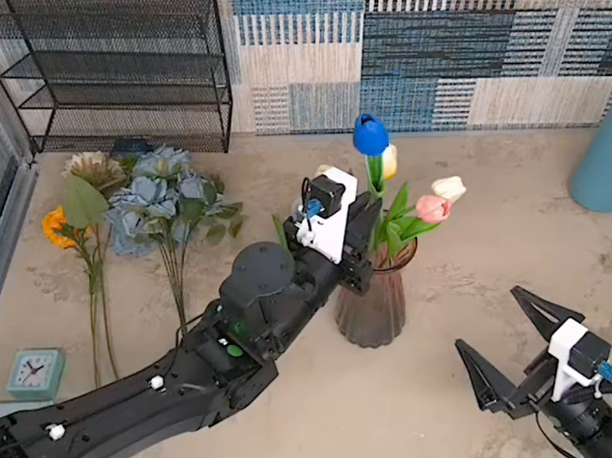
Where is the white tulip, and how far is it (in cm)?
(449, 187), 83.9 cm
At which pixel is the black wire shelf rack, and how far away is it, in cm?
(83, 48), 112.3 cm
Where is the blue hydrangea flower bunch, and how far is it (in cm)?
(161, 200), 100.5 cm
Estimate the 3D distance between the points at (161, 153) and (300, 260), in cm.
46.7
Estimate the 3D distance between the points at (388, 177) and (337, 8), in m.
0.414
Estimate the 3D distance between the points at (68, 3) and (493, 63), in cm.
73.1
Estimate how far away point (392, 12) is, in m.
1.088
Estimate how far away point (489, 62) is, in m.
1.175
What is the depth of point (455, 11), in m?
1.090
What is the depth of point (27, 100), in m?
1.063
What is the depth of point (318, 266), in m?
0.668
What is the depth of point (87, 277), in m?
1.006
